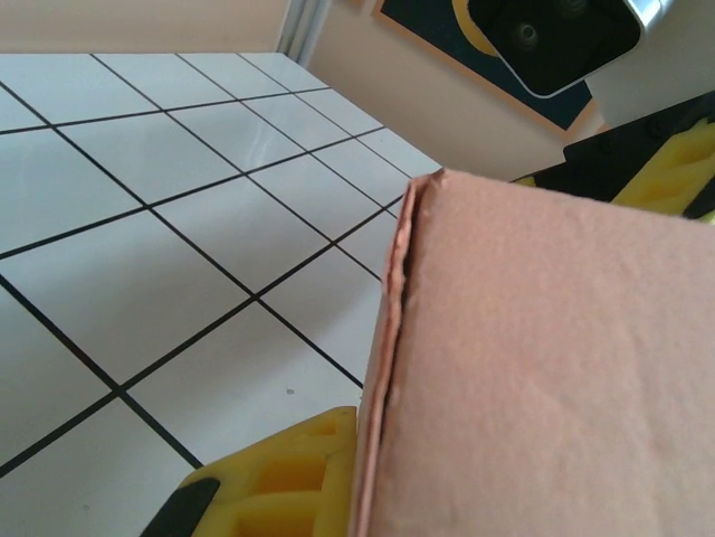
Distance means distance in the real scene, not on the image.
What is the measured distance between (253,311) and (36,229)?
0.430ft

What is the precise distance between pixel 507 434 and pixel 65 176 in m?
0.327

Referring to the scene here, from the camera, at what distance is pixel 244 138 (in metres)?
0.423

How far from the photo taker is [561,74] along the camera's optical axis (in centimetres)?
13.8

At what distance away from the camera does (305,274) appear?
0.323 m

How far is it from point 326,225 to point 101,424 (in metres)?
0.232

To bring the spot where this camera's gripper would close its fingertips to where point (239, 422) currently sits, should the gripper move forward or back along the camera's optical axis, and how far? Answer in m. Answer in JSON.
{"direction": "forward", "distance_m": 0.128}

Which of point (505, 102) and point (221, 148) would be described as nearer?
point (221, 148)

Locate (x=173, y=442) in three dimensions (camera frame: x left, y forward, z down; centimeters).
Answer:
(8.3, 20.1, 7.8)

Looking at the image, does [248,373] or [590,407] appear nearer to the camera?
[590,407]

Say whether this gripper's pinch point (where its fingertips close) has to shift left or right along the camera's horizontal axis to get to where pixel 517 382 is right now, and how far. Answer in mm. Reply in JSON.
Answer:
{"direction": "right", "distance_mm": 18}

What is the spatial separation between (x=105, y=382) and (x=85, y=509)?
0.185 ft

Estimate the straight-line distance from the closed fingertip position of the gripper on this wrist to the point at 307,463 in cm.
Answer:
2.5

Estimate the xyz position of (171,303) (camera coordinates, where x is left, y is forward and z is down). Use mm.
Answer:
(106, 254, 19)

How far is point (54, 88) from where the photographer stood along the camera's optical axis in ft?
1.146

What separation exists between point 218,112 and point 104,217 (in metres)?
0.202

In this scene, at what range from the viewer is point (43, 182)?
276 mm

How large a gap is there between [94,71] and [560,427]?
47.2 cm

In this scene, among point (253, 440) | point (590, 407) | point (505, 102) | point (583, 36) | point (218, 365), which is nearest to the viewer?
point (590, 407)

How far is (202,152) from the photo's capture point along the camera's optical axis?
37.6 cm

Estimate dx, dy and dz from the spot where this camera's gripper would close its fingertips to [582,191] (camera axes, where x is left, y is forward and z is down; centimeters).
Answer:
(-7.4, 5.3, -6.1)

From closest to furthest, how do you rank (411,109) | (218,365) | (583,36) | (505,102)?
(583,36)
(218,365)
(505,102)
(411,109)

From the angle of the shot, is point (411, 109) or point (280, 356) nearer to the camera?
point (280, 356)

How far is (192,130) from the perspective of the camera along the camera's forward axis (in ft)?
1.290

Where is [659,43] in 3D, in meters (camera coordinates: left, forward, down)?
(-0.086, 0.123, -0.064)

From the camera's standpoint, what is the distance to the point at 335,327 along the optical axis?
297 millimetres

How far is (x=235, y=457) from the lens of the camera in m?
0.071
